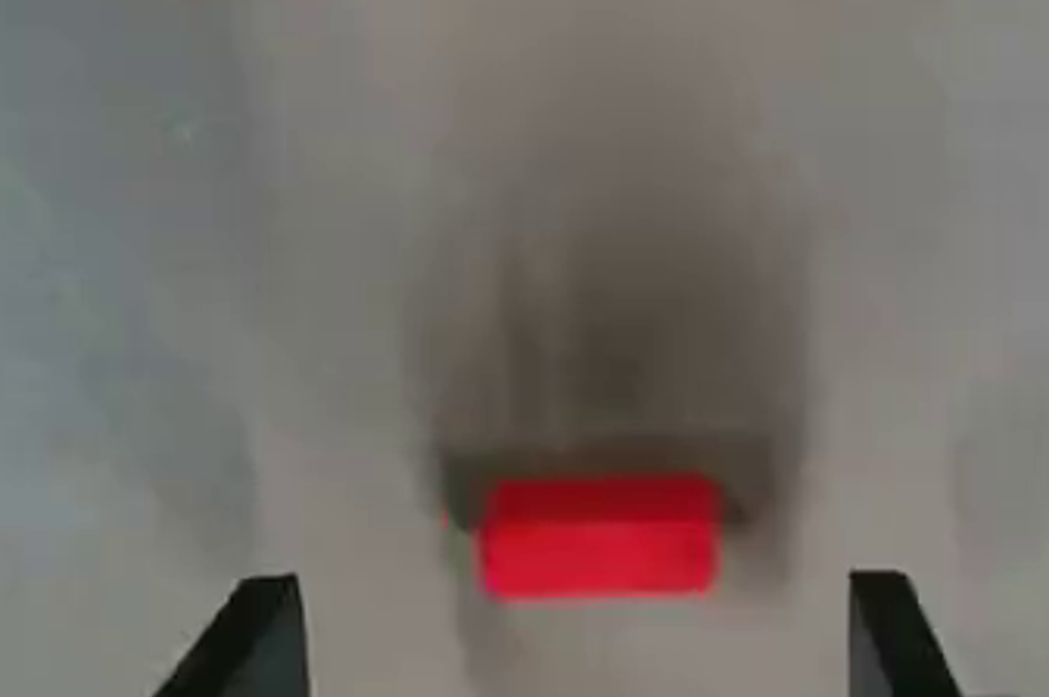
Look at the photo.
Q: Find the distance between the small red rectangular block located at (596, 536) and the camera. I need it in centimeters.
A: The camera is 16.1 centimeters from the small red rectangular block located at (596, 536).
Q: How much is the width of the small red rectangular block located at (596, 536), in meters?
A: It measures about 0.015 meters.
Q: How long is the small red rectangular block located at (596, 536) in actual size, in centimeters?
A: 3.2 centimeters.
